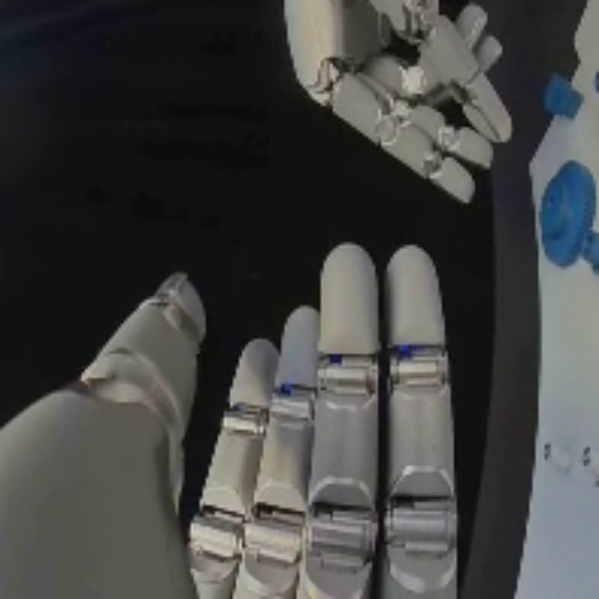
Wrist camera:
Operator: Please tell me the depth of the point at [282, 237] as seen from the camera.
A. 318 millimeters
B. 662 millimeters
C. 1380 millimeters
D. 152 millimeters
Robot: B
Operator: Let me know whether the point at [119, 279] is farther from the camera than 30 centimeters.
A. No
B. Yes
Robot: B
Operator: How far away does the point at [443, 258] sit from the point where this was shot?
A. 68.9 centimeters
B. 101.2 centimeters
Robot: A
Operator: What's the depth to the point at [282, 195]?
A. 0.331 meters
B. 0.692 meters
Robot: B
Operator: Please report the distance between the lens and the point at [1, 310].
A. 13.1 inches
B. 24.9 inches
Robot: B
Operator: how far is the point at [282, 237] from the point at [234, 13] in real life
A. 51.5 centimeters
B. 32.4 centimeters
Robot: A
